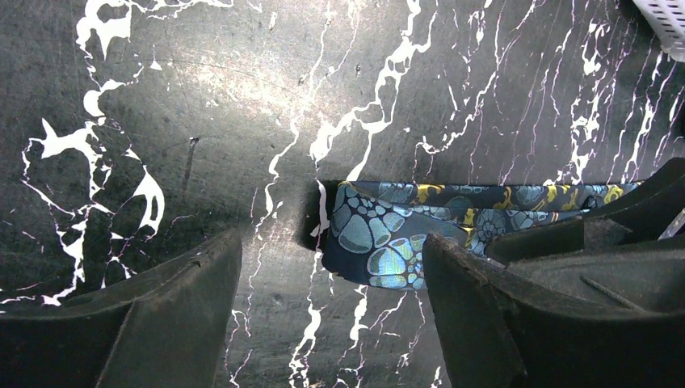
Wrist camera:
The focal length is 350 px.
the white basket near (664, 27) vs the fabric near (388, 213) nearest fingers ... the fabric
